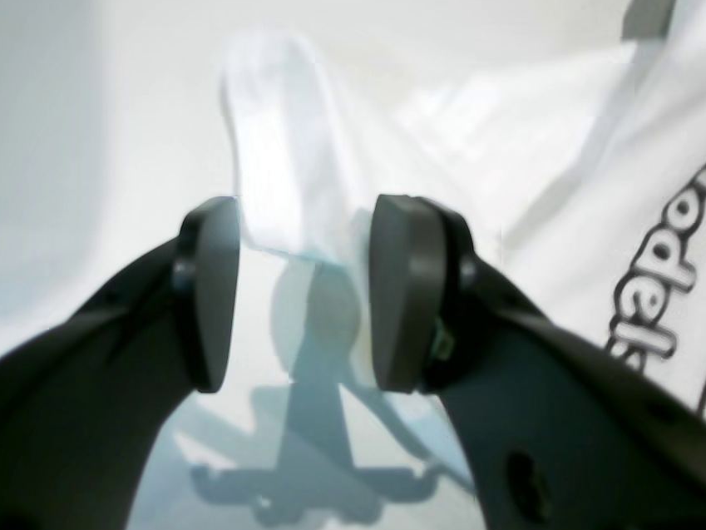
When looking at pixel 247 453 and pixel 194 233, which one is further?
pixel 247 453

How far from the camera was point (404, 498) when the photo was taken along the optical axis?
180 mm

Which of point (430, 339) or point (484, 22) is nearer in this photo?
point (430, 339)

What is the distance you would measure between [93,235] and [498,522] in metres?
0.165

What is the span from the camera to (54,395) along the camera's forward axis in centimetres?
5.8

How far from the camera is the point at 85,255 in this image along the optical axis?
169mm

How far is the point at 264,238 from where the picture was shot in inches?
6.89

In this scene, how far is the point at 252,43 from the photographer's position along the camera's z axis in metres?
0.181

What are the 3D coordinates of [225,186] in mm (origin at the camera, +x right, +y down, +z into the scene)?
(-51, -31, 178)

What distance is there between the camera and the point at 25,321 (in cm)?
16.5

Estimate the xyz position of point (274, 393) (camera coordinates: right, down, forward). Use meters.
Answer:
(-0.031, 0.050, 0.176)

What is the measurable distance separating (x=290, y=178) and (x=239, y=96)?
0.040 m

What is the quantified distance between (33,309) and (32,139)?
6.7cm

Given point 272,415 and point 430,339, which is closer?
point 430,339

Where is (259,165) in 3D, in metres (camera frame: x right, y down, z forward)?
(-0.037, -0.039, 0.175)

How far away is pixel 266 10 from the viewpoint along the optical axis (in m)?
0.184

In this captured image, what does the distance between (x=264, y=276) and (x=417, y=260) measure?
4.03 inches

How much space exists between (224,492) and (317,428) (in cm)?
4.3

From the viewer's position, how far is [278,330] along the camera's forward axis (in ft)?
0.584

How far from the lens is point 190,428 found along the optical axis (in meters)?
0.171

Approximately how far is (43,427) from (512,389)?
70mm
